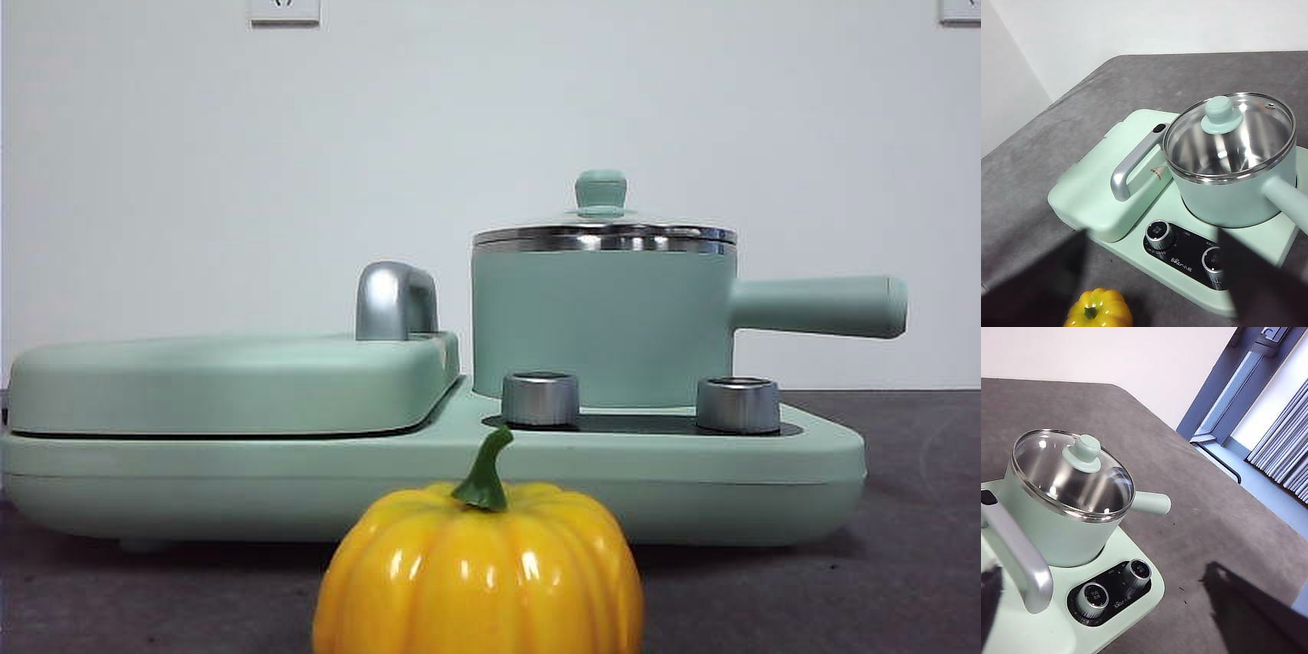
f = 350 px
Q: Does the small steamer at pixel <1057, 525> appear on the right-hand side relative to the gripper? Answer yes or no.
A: No
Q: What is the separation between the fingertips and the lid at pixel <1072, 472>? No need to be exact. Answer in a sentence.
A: Right now, the lid at pixel <1072, 472> is 29 cm from the gripper tips.
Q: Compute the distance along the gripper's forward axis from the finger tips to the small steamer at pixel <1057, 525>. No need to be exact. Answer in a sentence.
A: The remaining forward travel before the fingers are even with the small steamer at pixel <1057, 525> is 23 cm.
